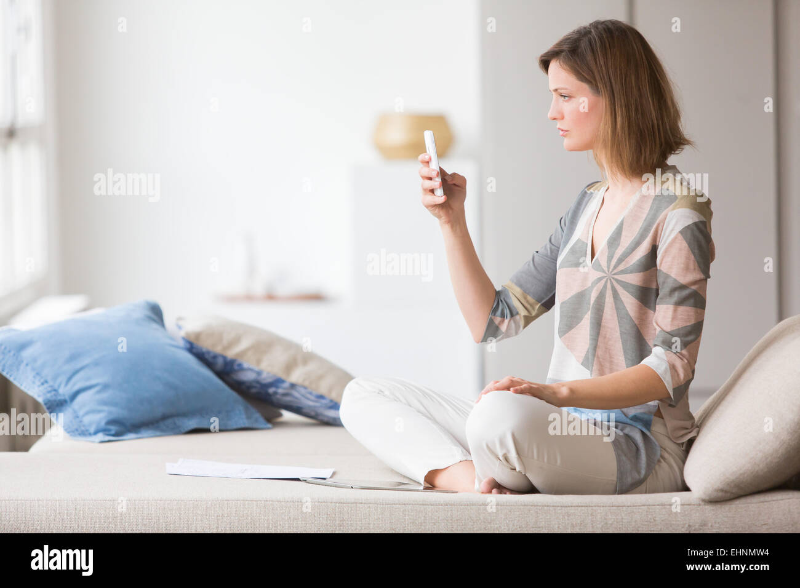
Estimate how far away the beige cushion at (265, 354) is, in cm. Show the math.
Edges: (185, 319), (346, 384)
Actual size: about 38.0 cm
Size in pixels = sqrt((346 - 185)^2 + (384 - 319)^2) = 174 px
Focal length: about 1990 px
Depth = focal length * actual size / size in pixels = 1990 * 38.0 / 174 = 434.6 cm
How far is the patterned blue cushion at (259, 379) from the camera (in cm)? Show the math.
Edges: (189, 351), (339, 412)
Actual size: about 35.3 cm
Size in pixels = sqrt((339 - 189)^2 + (412 - 351)^2) = 162 px
Depth = focal length * actual size / size in pixels = 1990 * 35.3 / 162 = 433.6 cm
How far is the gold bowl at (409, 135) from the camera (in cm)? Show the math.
Edges: (373, 135), (453, 135)
Actual size: about 26.9 cm
Size in pixels = 453 - 373 = 80 px
Depth = focal length * actual size / size in pixels = 1990 * 26.9 / 80 = 669.1 cm
